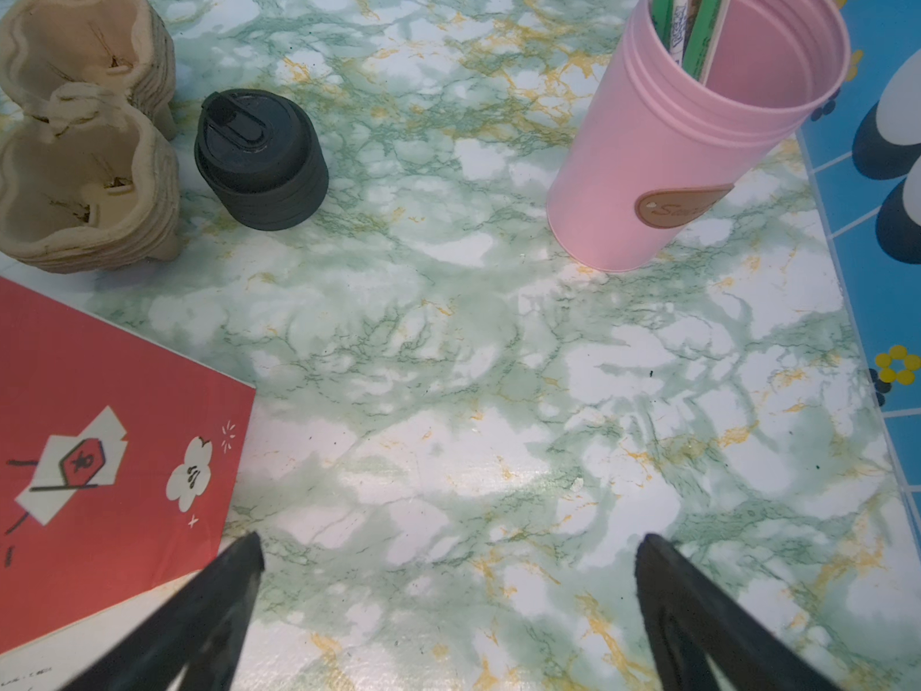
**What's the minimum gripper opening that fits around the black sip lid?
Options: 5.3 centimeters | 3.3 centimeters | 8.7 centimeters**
8.7 centimeters

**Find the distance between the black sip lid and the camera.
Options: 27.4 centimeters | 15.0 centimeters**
27.4 centimeters

